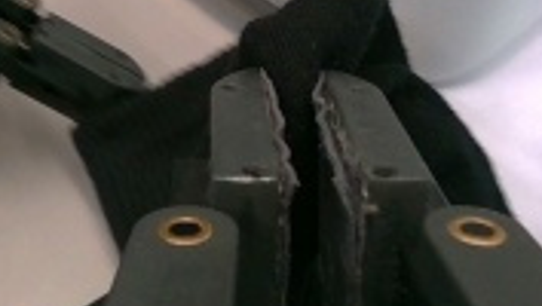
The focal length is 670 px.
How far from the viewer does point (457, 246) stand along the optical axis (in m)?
0.07

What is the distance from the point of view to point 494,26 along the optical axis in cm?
22.0

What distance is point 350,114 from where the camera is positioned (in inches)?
3.62

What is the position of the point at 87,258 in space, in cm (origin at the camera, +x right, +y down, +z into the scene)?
(-5.8, 3.3, 21.1)

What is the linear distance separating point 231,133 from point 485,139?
157 millimetres

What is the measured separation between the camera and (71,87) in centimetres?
21.0

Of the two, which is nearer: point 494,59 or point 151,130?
point 151,130

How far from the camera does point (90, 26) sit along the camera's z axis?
0.918 ft

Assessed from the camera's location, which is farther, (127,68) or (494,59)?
(494,59)

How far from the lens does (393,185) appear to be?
75 mm

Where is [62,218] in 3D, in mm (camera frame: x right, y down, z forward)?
(-70, 22, 221)

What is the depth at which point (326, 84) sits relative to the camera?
0.351ft

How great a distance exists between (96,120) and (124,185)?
0.083ft

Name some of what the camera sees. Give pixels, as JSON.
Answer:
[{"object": "sock", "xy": [347, 7]}]

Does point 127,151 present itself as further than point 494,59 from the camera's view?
No

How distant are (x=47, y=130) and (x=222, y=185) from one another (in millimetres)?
188

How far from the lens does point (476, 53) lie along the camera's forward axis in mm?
228

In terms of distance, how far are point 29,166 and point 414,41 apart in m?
0.14
